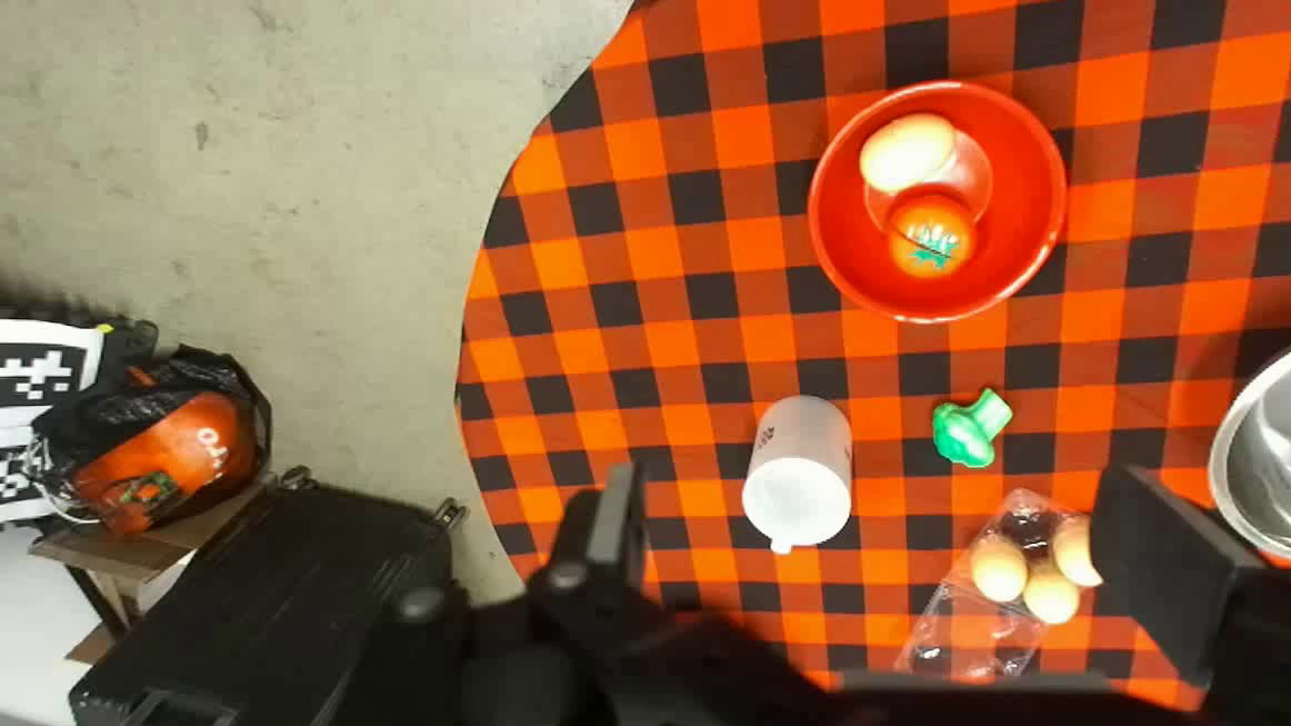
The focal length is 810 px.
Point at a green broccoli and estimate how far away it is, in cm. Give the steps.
Location: (968, 427)
Opposite edges: (952, 463), (981, 393)
Apparent span = √((981 - 952)² + (463 - 393)²) = 76 px
Real span ≈ 6.1 cm
Depth = focal length × real span / apparent span = 810 × 6.1 / 76 = 65.0 cm
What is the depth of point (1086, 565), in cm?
66.1
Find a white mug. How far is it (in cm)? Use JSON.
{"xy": [798, 471], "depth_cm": 61.6}
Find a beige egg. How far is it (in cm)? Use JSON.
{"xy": [908, 152], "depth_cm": 54.1}
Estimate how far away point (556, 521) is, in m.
0.826
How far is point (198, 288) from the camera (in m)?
1.646
